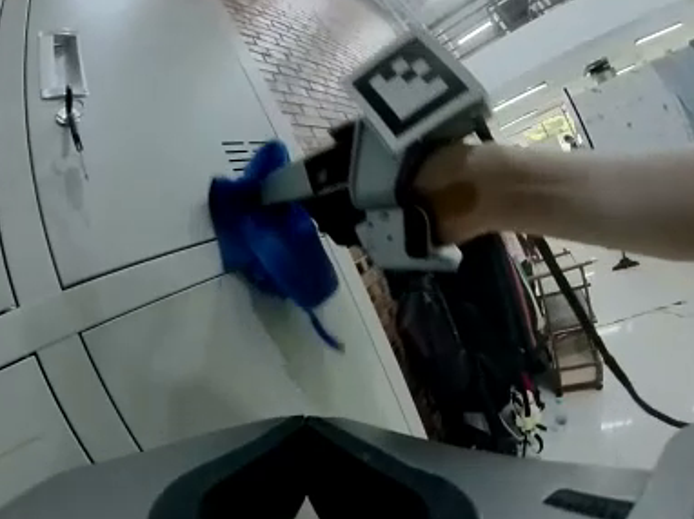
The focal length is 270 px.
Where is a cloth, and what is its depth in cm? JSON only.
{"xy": [269, 240], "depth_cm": 23.2}
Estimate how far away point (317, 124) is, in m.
1.148
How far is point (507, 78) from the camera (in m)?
3.033
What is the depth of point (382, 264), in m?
0.195
